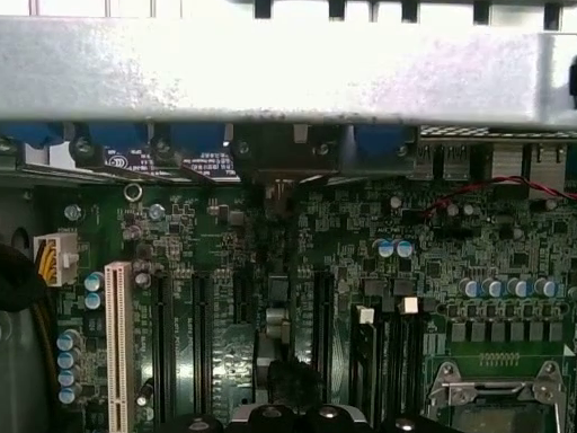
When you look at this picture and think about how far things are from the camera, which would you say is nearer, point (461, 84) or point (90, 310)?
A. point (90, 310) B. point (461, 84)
B
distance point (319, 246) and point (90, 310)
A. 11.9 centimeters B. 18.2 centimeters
A
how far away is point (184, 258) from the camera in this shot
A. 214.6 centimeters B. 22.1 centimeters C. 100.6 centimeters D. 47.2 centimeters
B
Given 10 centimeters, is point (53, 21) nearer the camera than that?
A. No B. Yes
B
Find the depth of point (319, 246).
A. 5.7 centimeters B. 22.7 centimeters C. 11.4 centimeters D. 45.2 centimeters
B
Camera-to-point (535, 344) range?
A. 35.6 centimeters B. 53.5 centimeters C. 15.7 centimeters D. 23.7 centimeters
D
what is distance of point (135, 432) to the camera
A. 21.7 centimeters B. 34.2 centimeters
A
